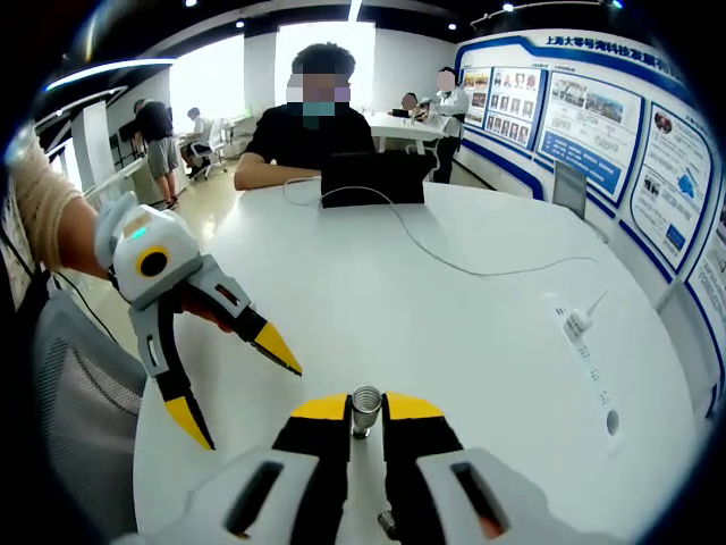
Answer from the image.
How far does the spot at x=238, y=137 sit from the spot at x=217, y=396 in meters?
4.661 metres.
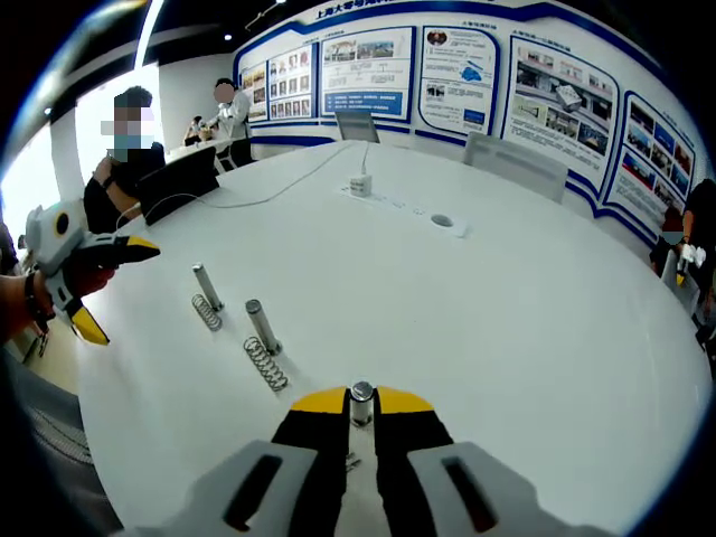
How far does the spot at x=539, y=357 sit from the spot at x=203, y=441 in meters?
0.309 metres.
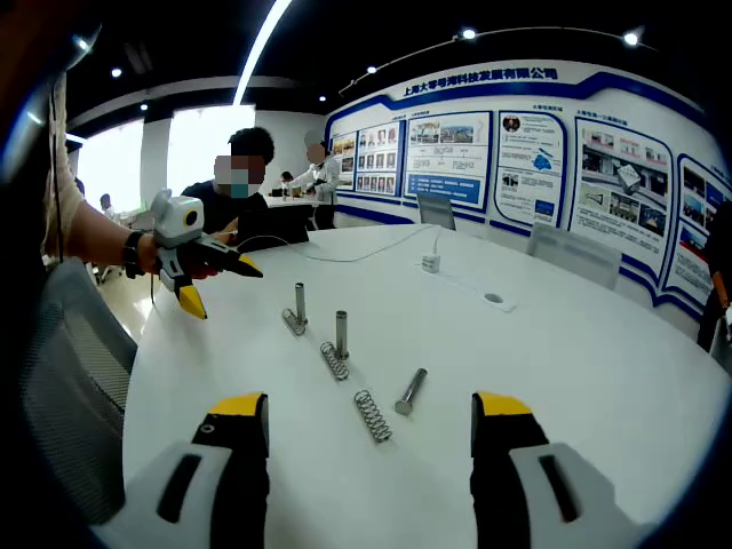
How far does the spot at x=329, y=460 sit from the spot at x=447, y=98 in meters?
2.941 metres.
